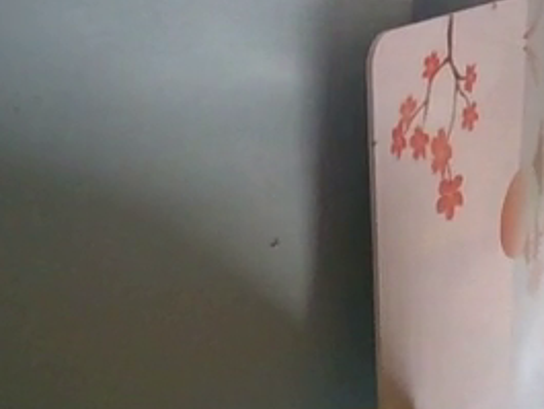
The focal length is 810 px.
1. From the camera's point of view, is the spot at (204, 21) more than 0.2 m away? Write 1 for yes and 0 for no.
0
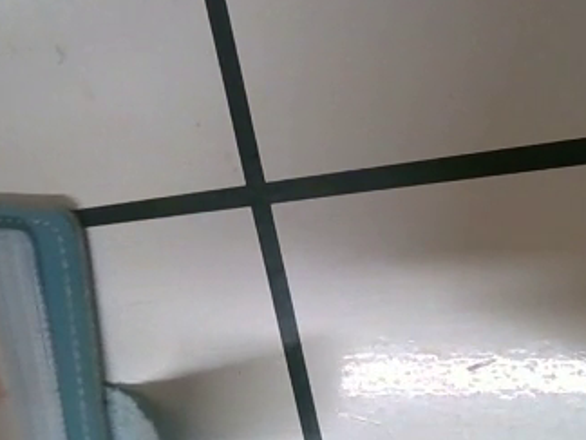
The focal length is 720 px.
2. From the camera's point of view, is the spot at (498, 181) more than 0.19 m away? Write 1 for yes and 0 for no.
0
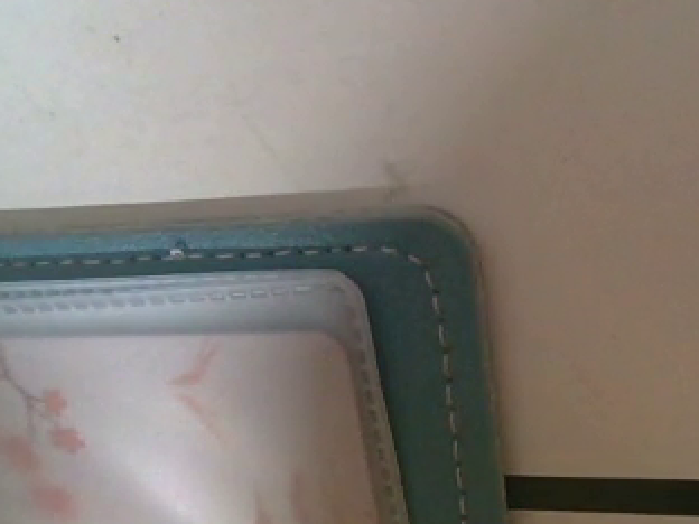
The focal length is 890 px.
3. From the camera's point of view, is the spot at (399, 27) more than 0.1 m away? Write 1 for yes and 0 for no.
0
